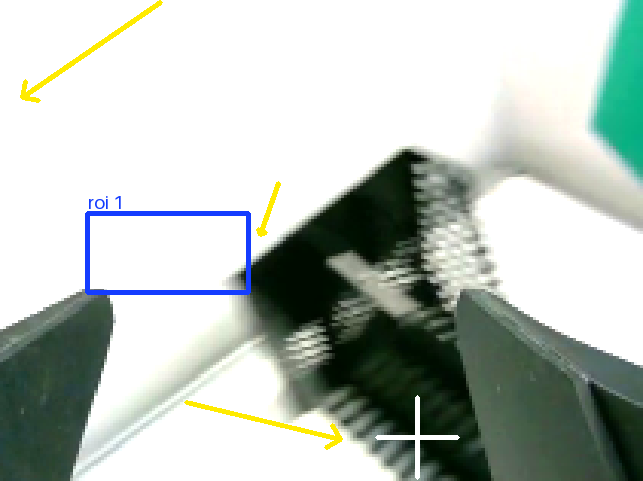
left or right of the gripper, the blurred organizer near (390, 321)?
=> Right
